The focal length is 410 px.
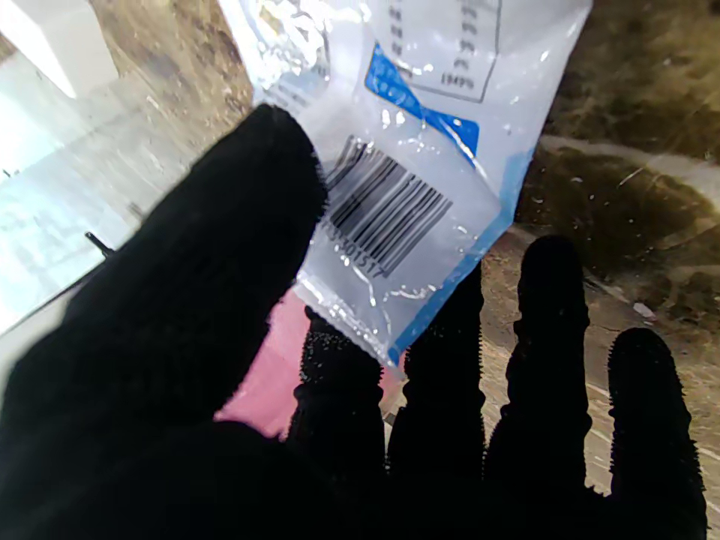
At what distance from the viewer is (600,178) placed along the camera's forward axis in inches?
3.69

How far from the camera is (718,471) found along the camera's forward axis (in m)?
0.14

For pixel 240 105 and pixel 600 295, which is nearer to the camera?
pixel 600 295

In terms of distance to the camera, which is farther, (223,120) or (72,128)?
(72,128)

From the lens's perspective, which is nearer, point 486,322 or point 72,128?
point 486,322

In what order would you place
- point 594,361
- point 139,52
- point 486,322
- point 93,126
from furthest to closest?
point 93,126, point 139,52, point 486,322, point 594,361

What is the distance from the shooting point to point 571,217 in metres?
0.11

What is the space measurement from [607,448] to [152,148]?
0.37 meters

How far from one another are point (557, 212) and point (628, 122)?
0.03 m

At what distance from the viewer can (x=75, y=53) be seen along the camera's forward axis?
244 mm

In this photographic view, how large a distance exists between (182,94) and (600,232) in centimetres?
21.5

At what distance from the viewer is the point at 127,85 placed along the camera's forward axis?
10.73 inches

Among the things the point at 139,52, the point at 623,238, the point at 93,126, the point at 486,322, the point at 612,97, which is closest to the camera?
the point at 612,97

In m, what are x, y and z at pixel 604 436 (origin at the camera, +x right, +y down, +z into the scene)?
(0.119, 0.082, 0.185)

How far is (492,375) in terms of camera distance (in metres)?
0.22

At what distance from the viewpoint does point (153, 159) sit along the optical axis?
36.3cm

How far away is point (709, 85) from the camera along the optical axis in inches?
2.62

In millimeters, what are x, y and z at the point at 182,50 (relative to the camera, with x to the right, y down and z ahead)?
(-78, -97, 194)

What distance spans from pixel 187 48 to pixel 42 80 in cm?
32.8

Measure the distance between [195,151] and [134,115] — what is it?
0.234 feet

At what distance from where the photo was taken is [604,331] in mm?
131

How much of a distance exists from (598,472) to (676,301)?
0.16 meters

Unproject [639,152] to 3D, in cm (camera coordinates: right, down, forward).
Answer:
(6.1, -2.6, 8.3)
